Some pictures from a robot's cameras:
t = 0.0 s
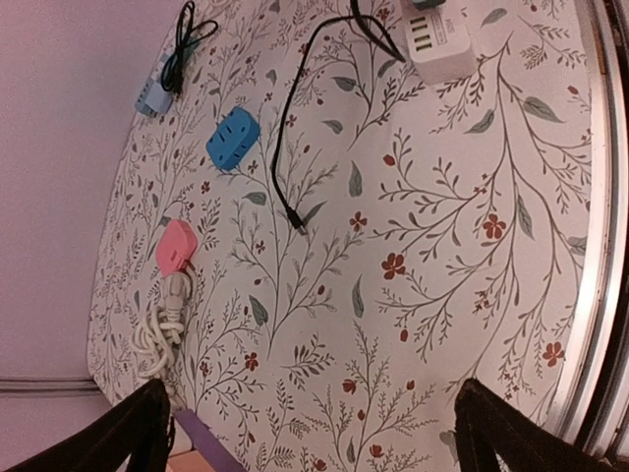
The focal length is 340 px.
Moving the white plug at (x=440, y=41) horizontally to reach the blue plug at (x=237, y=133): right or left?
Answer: Left
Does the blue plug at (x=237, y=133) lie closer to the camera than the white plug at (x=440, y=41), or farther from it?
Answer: Farther
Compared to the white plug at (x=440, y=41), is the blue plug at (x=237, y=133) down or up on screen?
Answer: Down
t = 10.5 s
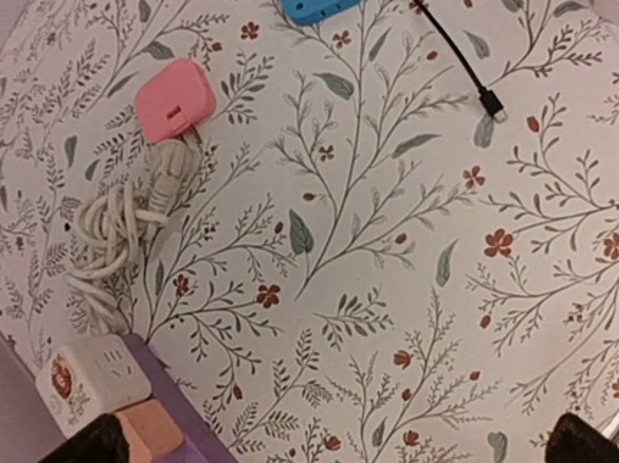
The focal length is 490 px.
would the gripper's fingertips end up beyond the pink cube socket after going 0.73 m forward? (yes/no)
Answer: Yes
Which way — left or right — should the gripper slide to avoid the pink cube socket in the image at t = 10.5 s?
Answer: Right
